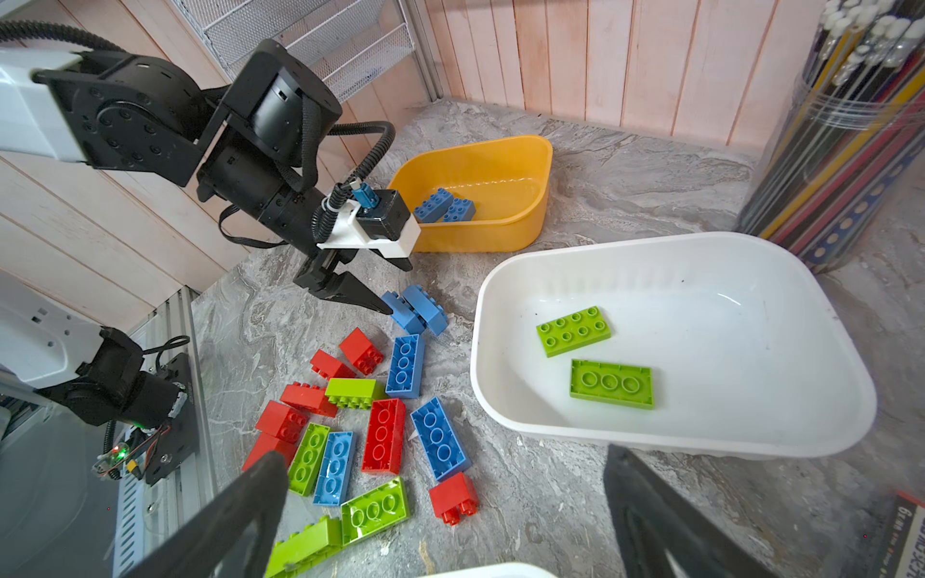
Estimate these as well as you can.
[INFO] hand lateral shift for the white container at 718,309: 255 millimetres right.
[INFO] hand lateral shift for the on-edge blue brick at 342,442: 101 millimetres left.
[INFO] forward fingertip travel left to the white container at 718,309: 186 millimetres.
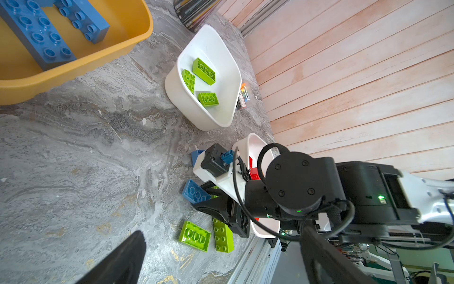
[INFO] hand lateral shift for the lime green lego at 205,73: 36 millimetres left.
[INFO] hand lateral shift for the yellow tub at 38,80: 157 millimetres left.
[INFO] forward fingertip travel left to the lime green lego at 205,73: 378 millimetres.
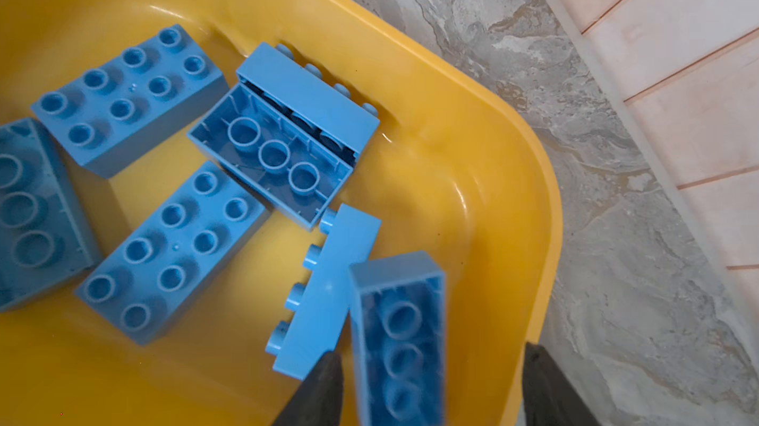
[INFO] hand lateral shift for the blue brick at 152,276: 105 millimetres left.
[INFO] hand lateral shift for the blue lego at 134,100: 122 millimetres left.
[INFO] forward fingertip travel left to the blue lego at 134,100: 86 millimetres.
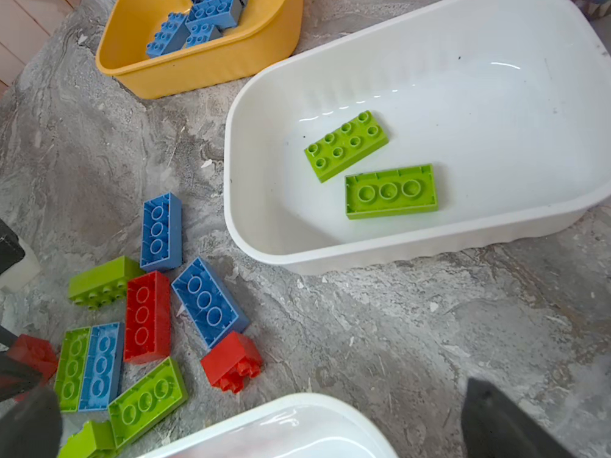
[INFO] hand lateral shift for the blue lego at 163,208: 83 millimetres left.
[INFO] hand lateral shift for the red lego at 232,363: 14 millimetres left.
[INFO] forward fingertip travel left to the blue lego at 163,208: 270 millimetres.
